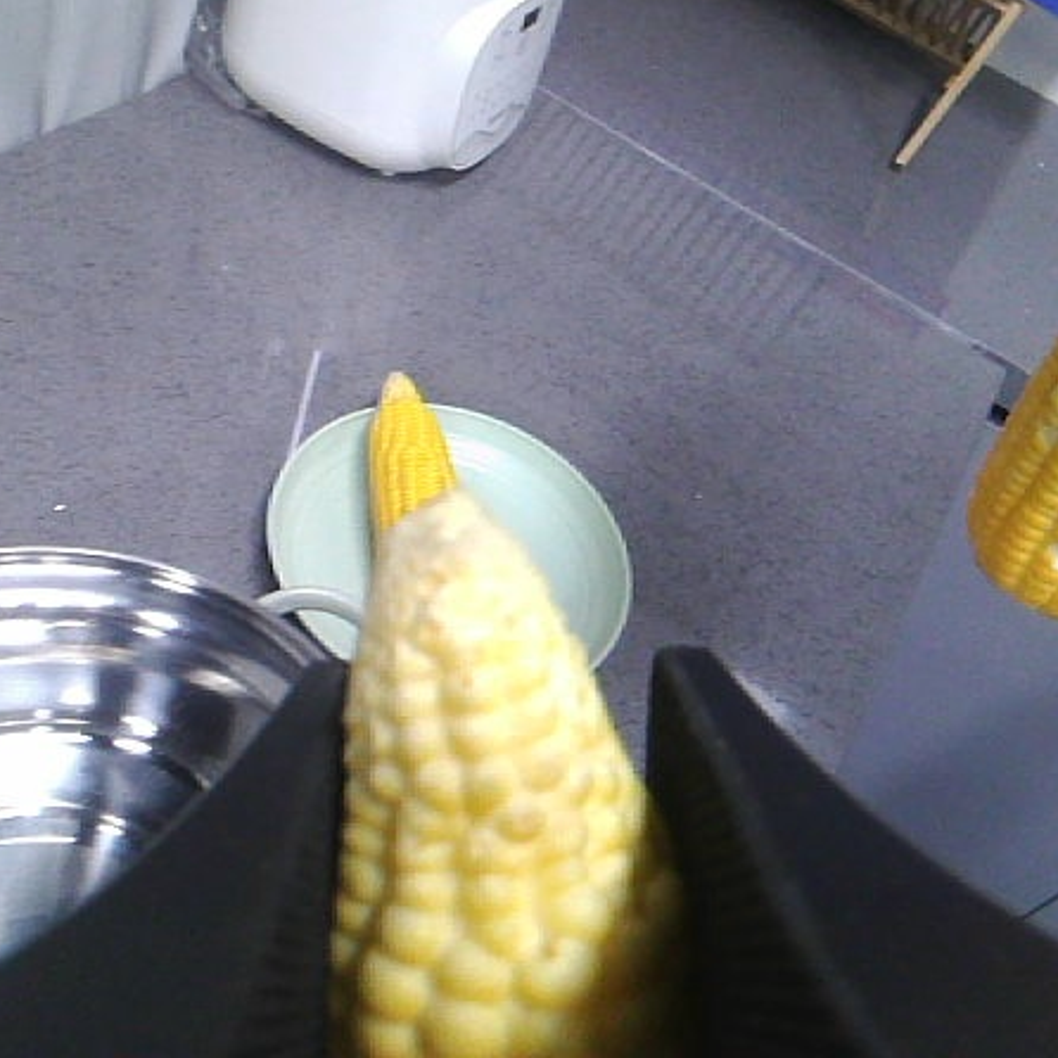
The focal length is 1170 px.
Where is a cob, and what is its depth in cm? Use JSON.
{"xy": [508, 893], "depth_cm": 8.2}
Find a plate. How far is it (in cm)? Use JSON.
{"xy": [513, 470], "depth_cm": 66.7}
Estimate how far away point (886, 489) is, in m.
0.782
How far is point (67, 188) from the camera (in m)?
0.740
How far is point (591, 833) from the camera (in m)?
0.086
